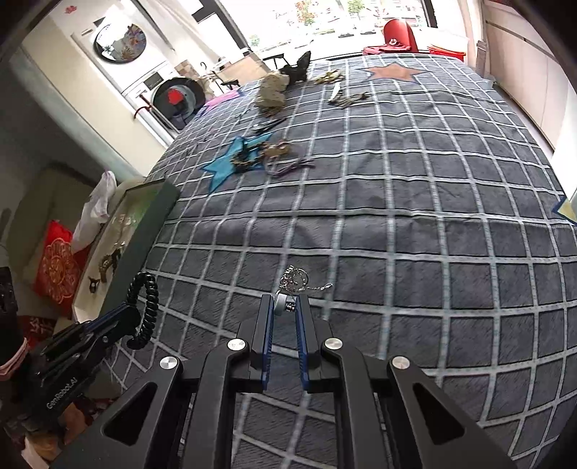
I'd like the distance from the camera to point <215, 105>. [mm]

541 millimeters.

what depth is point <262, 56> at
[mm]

Point <262, 56> sits about 1323 millimeters away.

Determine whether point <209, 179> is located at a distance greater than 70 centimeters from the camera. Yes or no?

No.

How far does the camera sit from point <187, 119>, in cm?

That's 160 centimeters.

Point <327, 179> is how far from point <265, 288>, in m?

That's roughly 0.12 meters.

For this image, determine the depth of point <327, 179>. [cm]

Around 21 centimeters.

